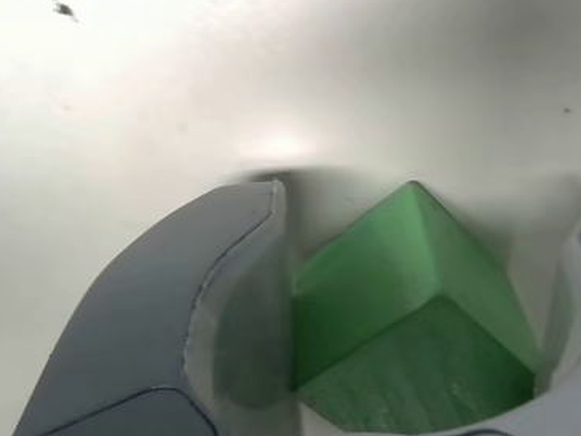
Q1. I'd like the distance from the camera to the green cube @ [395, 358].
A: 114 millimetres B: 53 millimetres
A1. A: 114 millimetres

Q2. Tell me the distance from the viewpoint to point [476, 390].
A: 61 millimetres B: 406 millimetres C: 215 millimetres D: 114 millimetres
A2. D: 114 millimetres

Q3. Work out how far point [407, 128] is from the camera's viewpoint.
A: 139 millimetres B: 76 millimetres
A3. A: 139 millimetres

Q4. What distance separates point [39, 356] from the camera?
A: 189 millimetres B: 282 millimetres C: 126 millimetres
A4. A: 189 millimetres

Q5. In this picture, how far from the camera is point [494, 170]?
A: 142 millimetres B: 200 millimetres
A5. A: 142 millimetres

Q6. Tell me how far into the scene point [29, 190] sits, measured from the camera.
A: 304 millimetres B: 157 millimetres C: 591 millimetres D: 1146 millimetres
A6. B: 157 millimetres

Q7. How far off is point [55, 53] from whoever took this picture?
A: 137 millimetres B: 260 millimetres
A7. A: 137 millimetres

